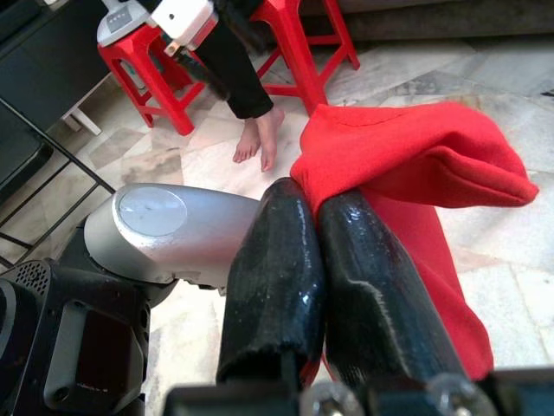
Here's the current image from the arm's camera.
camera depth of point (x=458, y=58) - 113.6 cm
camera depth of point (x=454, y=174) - 7.3 cm
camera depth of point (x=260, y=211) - 7.0 cm
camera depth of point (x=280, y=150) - 123.0 cm
